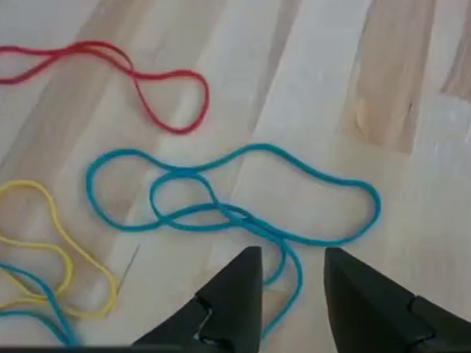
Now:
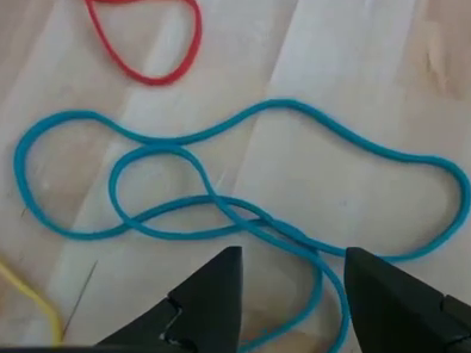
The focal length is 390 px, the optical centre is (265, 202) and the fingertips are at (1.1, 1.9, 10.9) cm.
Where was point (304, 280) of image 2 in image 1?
[274, 256]
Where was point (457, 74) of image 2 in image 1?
[375, 129]
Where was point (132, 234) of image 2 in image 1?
[164, 227]
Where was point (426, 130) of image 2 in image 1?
[354, 164]
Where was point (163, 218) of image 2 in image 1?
[185, 218]
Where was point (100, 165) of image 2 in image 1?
[142, 184]
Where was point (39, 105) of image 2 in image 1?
[101, 145]
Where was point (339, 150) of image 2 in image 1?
[298, 176]
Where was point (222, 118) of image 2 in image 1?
[222, 155]
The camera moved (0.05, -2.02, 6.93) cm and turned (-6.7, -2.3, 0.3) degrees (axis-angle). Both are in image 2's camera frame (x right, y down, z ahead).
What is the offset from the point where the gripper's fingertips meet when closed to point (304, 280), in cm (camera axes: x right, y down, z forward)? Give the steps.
In image 1: (274, 256)
Lens distortion: small
With the camera's turn undone = (274, 256) rotated by (6.7, 2.3, -0.3) degrees = (290, 210)
Shift in y = 210 - 280 = -70 px
Pixels from centre = 210 - 202 = 8 px
Depth = (focal length * move down - pixels from centre * move ahead) / shift = (390 * (-2.02) - 8 * 6.93) / (-70) = (-787.8 - 55.44) / (-70) = -843.24 / (-70) = 12.0 cm
Right of the camera = (x - centre x) * depth / focal length = (304 - 265) * 12.0 / 390 = 1.2 cm
Down from the camera = (y - centre y) * depth / focal length = (280 - 202) * 12.0 / 390 = 2.4 cm
Offset = (right, down, depth) - fingertips = (1.2, 2.4, 12.0) - (1.1, 1.9, 10.9) = (0.1, 0.5, 1.1) cm
Between the fingers? maybe
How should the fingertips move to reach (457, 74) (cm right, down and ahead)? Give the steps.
In image 1: (375, 129)
Lens distortion: small
With the camera's turn undone = (375, 129) rotated by (6.7, 2.3, -0.3) degrees = (395, 79)
Shift in x = 395 - 457 = -62 px
Pixels from centre = 395 - 265 = 130 px
Depth = (focal length * move right - pixels from centre * move ahead) / shift = (390 * 0.05 - 130 * 6.93) / (-62) = (19.5 - 900.9) / (-62) = -881.4 / (-62) = 14.2 cm
Right of the camera = (x - centre x) * depth / focal length = (457 - 265) * 14.2 / 390 = 7.0 cm
Down from the camera = (y - centre y) * depth / focal length = (74 - 202) * 14.2 / 390 = -4.7 cm
Offset = (right, down, depth) - fingertips = (7.0, -4.7, 14.2) - (1.1, 1.9, 10.9) = (5.9, -6.6, 3.3) cm
Between the fingers? no
